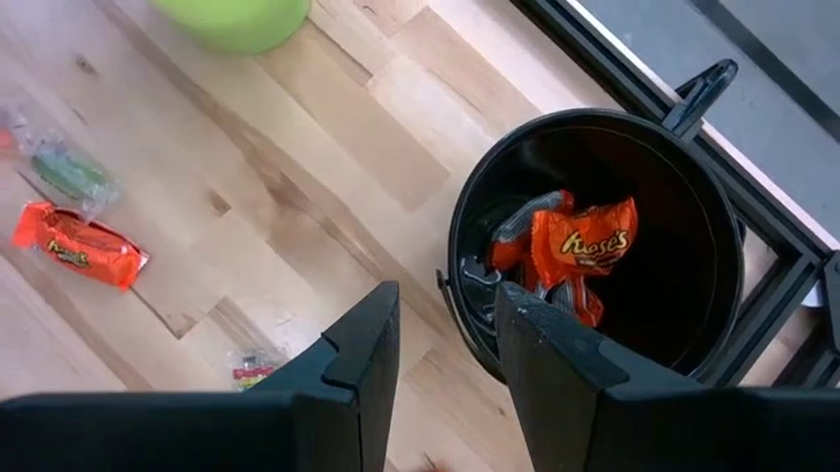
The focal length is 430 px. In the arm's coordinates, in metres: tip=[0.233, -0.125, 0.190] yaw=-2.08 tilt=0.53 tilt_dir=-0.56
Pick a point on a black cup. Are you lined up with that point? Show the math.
Black cup: pixel (452, 262)
Going straight down, the gripper lands at: (424, 306)
Error right in the image ≈ 0.008 m
Error up in the image ≈ 0.019 m
Image right, in the arm's axes = (cos(yaw), sin(yaw)) = (cos(-2.08), sin(-2.08)) = (-0.487, -0.873)
Image up, in the arm's axes = (-sin(yaw), cos(yaw)) = (0.873, -0.487)
Move = error right · image right + error up · image up = 0.008 · (-0.487, -0.873) + 0.019 · (0.873, -0.487) = (0.013, -0.016) m
Goal = tip + move = (0.233, -0.125) + (0.013, -0.016) = (0.246, -0.141) m
Distance to move = √(0.013² + (-0.016)²) = 0.021 m
Lined up (within 0.02 m)? 0.021 ≥ 0.02, so no
